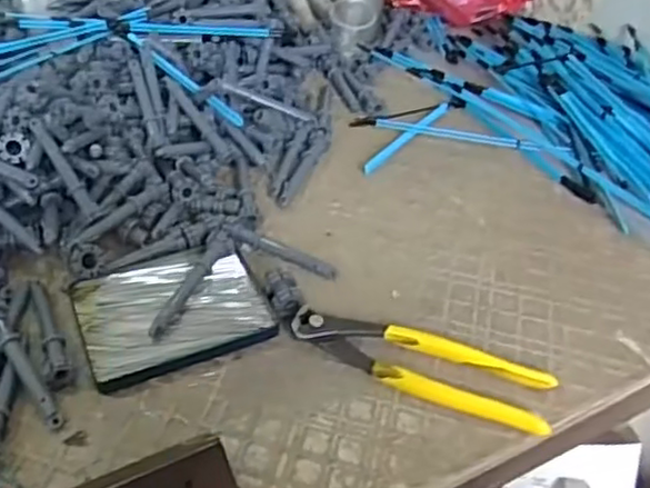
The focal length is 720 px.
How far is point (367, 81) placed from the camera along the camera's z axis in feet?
2.456

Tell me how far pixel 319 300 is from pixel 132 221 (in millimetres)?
156

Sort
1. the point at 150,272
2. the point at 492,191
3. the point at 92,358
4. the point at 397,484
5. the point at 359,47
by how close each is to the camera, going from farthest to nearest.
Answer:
the point at 359,47
the point at 492,191
the point at 150,272
the point at 92,358
the point at 397,484

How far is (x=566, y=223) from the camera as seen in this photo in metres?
0.604

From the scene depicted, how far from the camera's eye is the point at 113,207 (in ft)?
1.762

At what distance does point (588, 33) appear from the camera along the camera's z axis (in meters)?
0.805

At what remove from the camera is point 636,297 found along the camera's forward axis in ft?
1.780

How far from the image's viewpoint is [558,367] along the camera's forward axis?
49.2 cm

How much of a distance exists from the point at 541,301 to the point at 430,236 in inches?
3.82

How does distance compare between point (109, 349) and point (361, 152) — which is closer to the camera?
point (109, 349)

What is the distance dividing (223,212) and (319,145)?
129mm

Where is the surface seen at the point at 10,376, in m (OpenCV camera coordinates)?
(-0.198, 0.083, 0.441)

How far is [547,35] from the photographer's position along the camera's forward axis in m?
0.763

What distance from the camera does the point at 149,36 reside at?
0.653 meters

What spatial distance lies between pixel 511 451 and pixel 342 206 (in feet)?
0.784

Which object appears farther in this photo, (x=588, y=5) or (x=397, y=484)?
(x=588, y=5)

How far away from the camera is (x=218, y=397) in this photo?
45.5cm

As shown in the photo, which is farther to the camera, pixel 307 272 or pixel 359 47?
pixel 359 47

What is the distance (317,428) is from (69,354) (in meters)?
0.167

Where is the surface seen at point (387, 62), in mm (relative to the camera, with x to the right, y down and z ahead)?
(65, -192, 757)

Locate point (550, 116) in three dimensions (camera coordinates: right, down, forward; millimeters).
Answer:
(208, -120, 682)

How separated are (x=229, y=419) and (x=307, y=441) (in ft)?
0.162

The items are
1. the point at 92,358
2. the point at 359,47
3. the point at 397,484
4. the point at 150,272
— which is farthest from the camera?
the point at 359,47
